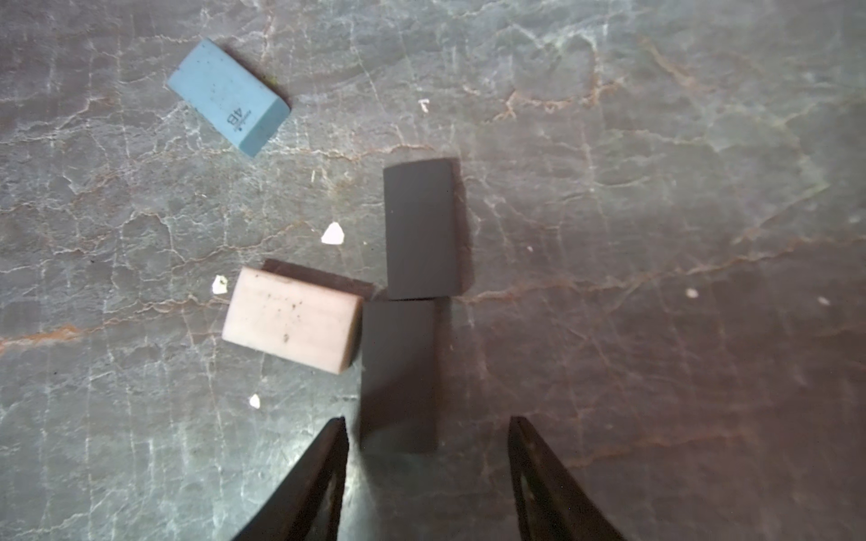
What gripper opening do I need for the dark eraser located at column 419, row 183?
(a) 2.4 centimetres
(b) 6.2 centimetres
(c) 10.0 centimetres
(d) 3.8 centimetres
(a)
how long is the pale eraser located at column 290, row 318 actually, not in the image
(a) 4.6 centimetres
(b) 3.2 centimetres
(a)
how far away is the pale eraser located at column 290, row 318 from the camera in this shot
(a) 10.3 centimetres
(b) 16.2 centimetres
(a)
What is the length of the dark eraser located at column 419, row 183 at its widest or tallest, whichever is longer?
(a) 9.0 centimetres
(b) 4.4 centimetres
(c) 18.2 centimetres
(b)
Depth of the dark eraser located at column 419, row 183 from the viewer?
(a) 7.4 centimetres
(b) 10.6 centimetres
(b)
